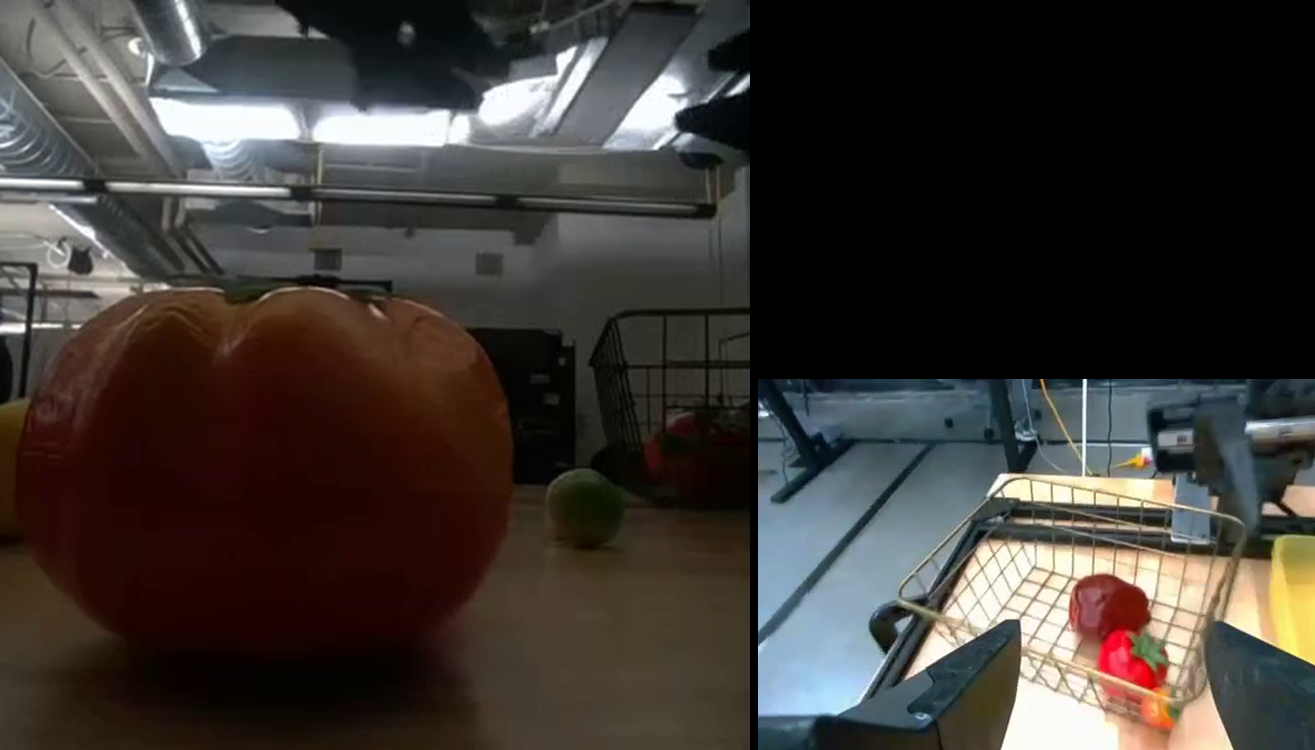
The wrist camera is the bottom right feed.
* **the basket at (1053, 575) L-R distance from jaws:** 4.7 cm to the left
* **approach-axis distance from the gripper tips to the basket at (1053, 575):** 40.6 cm
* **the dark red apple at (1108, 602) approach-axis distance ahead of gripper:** 27.8 cm
